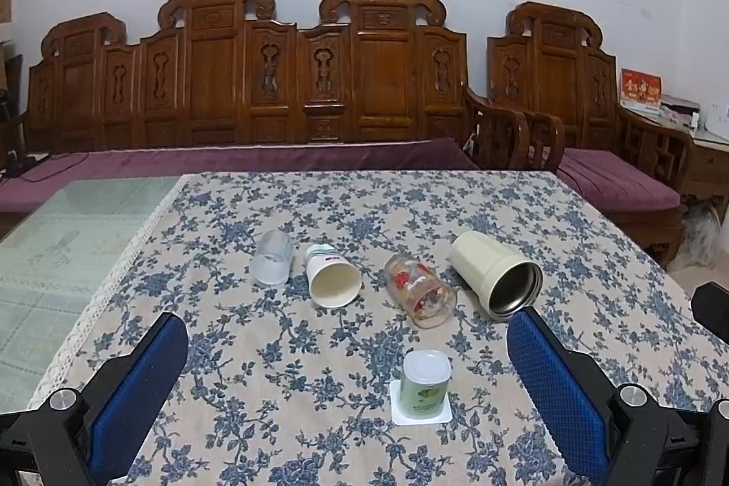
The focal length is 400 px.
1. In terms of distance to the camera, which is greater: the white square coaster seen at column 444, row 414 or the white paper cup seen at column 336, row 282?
the white paper cup
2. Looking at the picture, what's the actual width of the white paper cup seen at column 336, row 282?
0.070m
